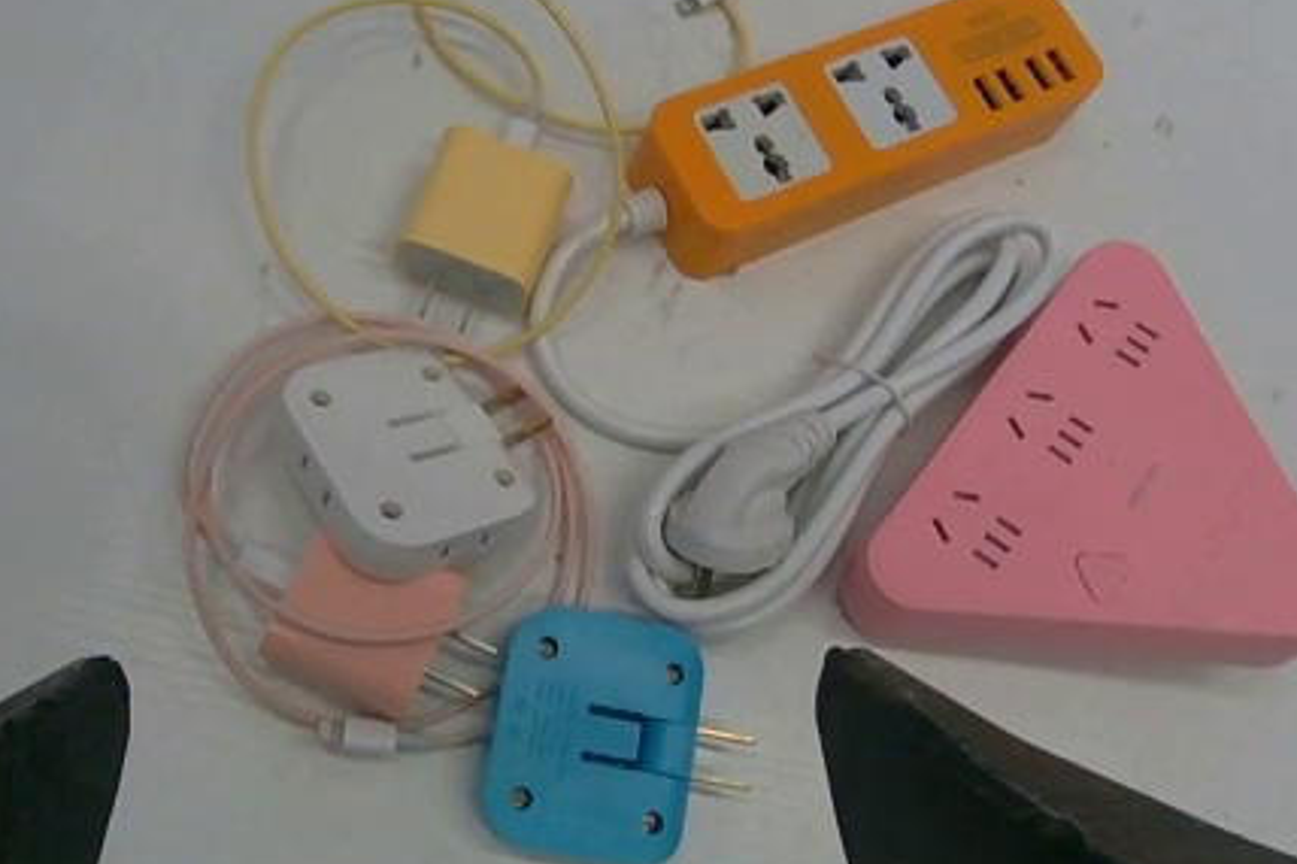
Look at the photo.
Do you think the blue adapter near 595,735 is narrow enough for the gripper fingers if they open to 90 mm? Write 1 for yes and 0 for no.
1
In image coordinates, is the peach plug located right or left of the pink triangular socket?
left
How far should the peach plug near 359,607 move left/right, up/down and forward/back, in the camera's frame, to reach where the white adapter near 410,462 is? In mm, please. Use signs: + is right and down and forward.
(13, -37, 6)
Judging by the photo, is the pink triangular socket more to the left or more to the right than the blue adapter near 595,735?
right
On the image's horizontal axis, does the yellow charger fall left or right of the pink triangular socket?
left
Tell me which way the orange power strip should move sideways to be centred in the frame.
left
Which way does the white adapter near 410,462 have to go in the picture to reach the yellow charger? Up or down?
up
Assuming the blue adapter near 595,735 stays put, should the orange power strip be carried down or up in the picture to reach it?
down
